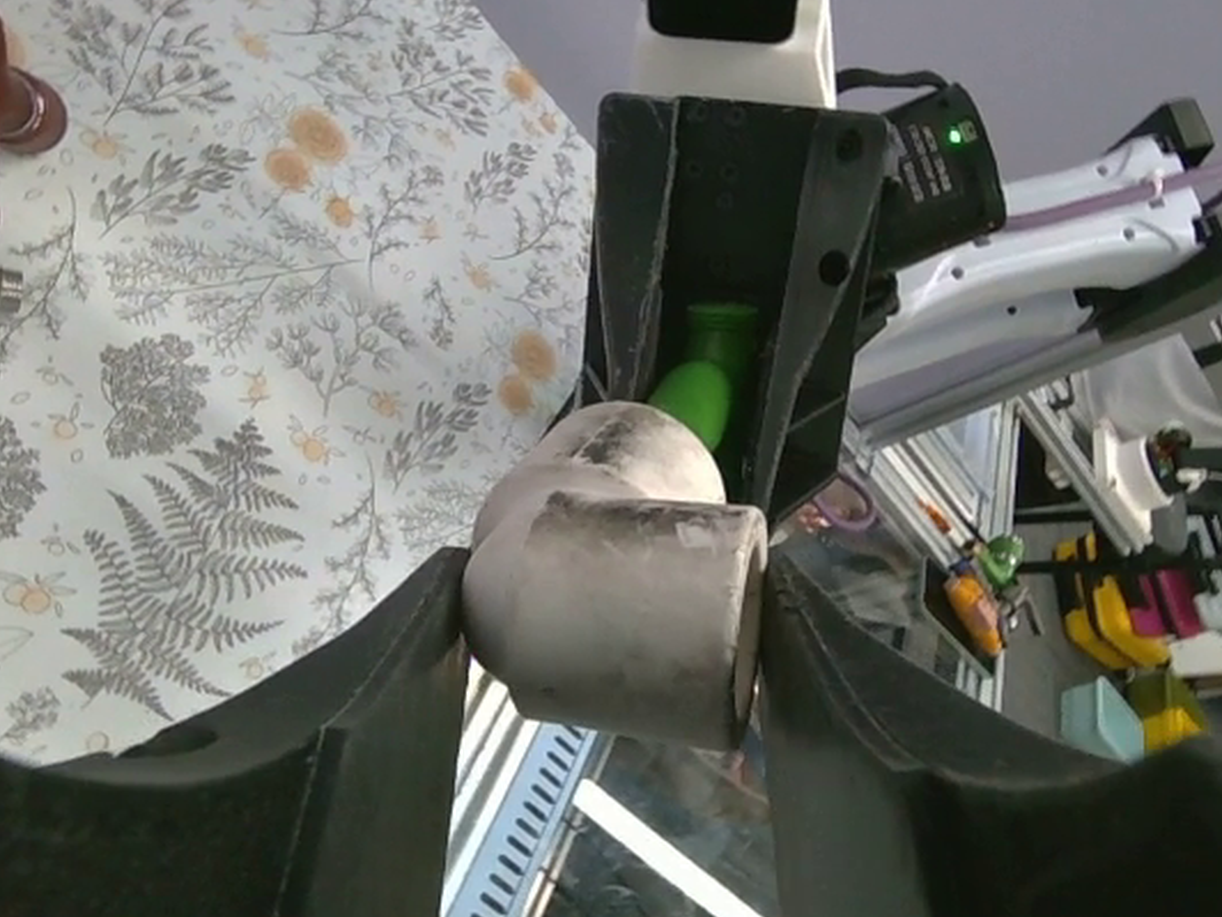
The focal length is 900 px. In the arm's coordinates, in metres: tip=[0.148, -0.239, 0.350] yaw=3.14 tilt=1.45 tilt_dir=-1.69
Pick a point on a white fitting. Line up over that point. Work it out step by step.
White fitting: pixel (612, 591)
Going straight down, the gripper lands at: (63, 795)
Gap right in the picture: about -0.022 m, after correcting for the viewing angle (in raw pixels, the point is right of the landing spot)
Gap up in the picture: about -0.018 m, after correcting for the viewing angle (in raw pixels, the point is above the landing spot)
Picture right, in the arm's axes = (cos(yaw), sin(yaw)) = (cos(3.14), sin(3.14)) = (-1.000, 0.002)
Picture up, in the arm's axes = (-sin(yaw), cos(yaw)) = (-0.002, -1.000)
Move = gap right * picture right + gap up * picture up = -0.022 * (-1.000, 0.002) + (-0.018) * (-0.002, -1.000) = (0.022, 0.018) m
Goal = tip + move = (0.148, -0.239) + (0.022, 0.018) = (0.170, -0.221) m
Distance to move = sqrt(0.022^2 + 0.018^2) = 0.028 m
Lined up before moving (within 0.02 m)? 0.028 >= 0.02, so no
